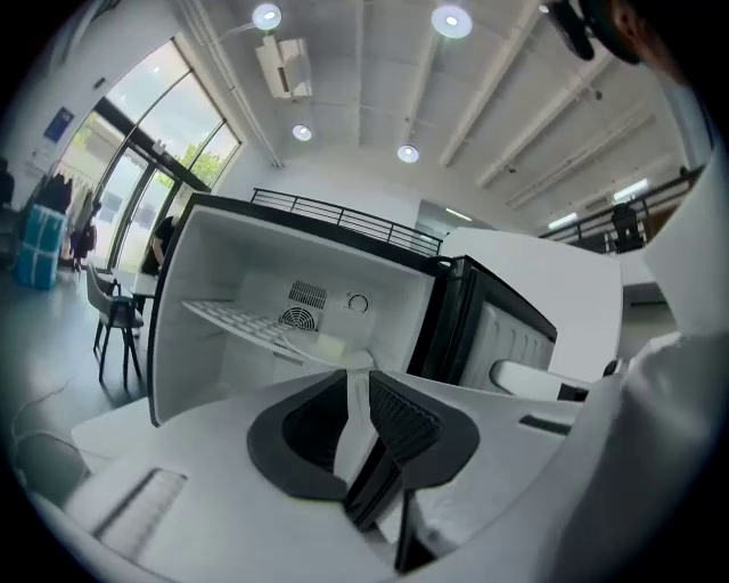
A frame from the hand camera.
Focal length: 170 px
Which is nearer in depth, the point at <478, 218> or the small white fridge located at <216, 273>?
the small white fridge located at <216, 273>
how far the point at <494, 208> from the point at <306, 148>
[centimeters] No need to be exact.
614 cm
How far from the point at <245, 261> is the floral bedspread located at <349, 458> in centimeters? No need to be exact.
no floral bedspread visible
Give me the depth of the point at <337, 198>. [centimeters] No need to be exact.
435 cm
